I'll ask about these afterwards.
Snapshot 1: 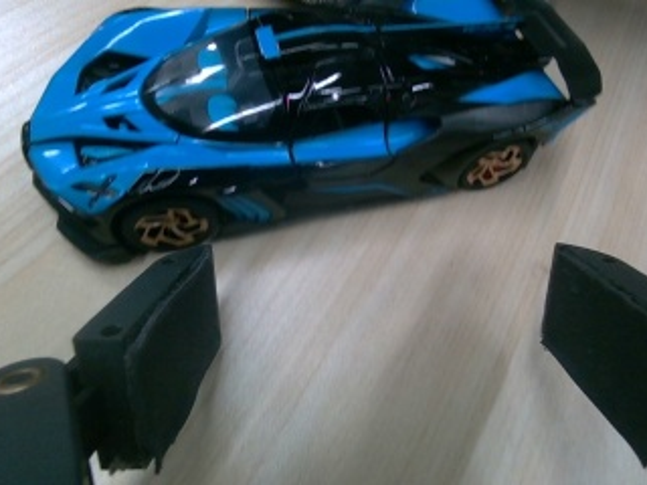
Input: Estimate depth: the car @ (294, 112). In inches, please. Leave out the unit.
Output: 4.2
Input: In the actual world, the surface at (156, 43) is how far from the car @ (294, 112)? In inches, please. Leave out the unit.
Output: 1.7
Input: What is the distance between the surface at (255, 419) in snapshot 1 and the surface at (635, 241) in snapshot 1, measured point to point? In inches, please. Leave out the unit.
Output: 4.8
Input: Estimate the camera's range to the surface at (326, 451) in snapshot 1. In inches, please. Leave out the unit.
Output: 3.8
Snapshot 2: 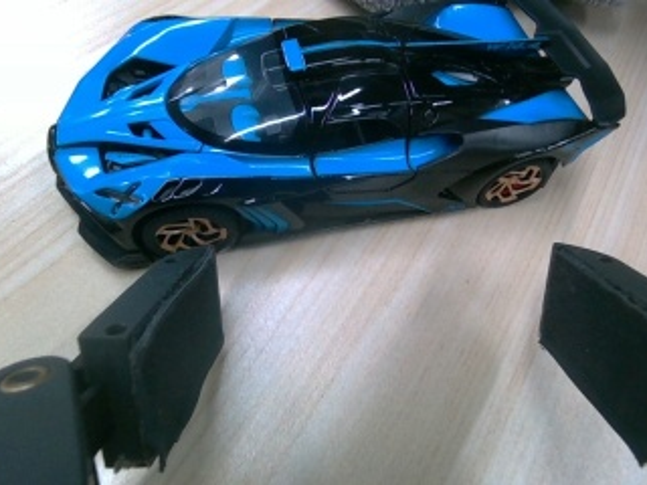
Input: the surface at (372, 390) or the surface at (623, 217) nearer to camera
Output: surface at (372, 390)
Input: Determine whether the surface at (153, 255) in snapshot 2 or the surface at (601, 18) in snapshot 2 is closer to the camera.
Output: surface at (153, 255) in snapshot 2
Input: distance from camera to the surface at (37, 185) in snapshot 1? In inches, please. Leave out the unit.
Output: 4.4
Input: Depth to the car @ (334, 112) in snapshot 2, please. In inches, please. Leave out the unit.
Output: 4.3
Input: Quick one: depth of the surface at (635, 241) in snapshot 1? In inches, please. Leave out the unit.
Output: 5.1
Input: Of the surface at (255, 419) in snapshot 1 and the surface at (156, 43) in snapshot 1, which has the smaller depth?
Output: surface at (255, 419) in snapshot 1
